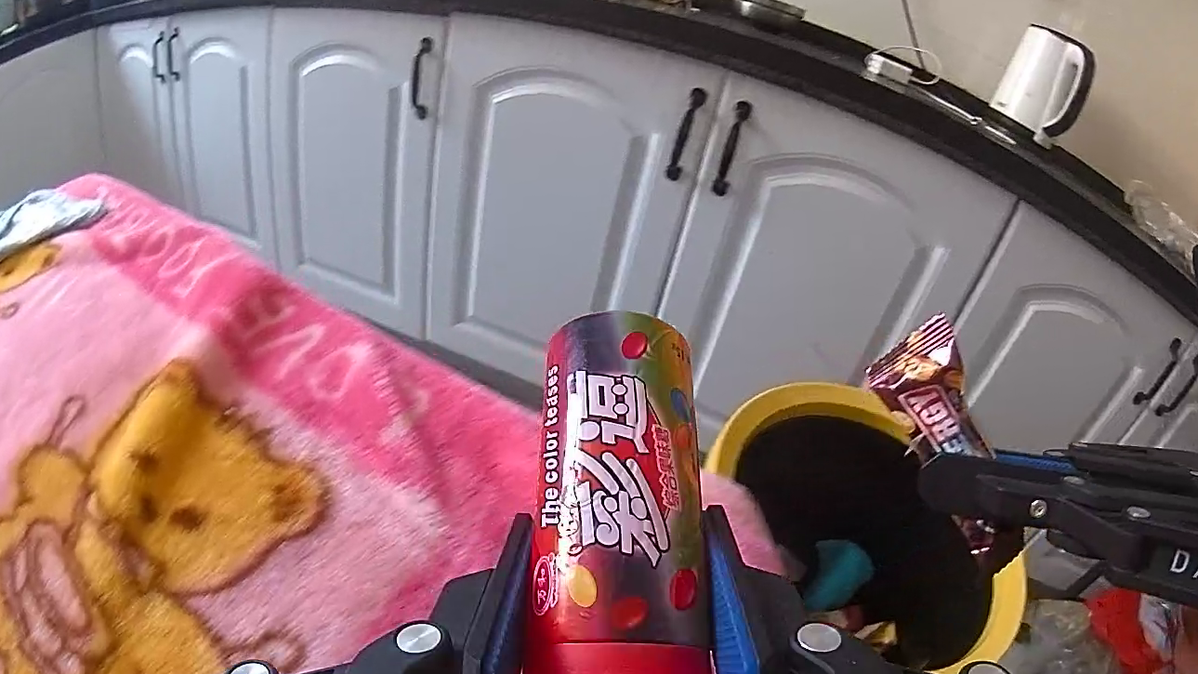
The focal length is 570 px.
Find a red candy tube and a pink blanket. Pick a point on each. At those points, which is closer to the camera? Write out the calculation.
Red candy tube: at (617, 512), depth ≈ 10.1 cm
Pink blanket: at (194, 456), depth ≈ 22.7 cm
Depths: 10.1 < 22.7
Closer to the camera: red candy tube
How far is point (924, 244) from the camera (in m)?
0.633
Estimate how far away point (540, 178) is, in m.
0.767
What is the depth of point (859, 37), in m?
0.923
